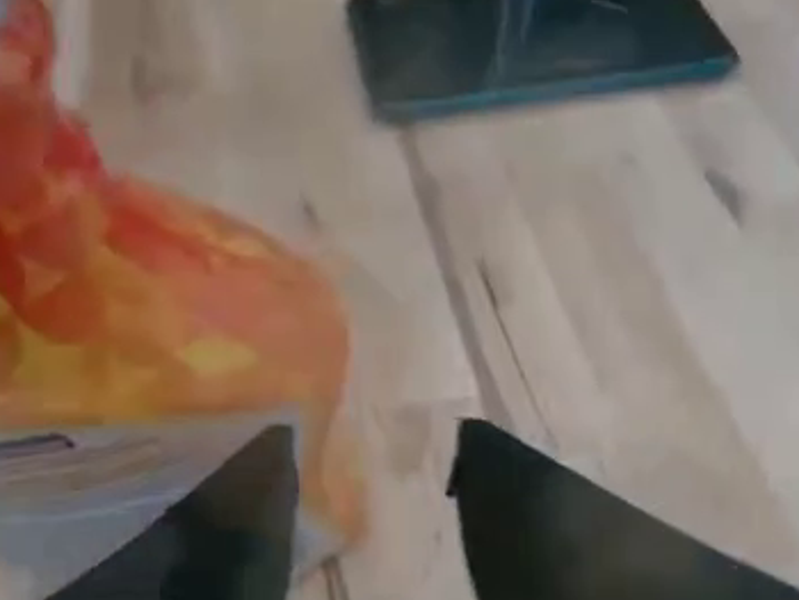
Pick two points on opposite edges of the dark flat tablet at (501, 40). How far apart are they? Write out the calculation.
Actual span ≈ 19.2 cm
Edge pixels: (356, 60), (706, 12)
Apparent span = √((706 - 356)² + (60 - 12)²) = 353 px
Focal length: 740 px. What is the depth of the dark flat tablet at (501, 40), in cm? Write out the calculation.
Distance from the camera = focal length · actual span / apparent span = 740 · 19.2 / 353 = 40.2 cm
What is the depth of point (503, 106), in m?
0.38
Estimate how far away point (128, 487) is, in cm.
16.6
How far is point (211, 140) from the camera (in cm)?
38.3
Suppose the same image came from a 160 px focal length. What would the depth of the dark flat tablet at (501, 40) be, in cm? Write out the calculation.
Distance from the camera = focal length · actual span / apparent span = 160 · 19.2 / 353 = 8.7 cm
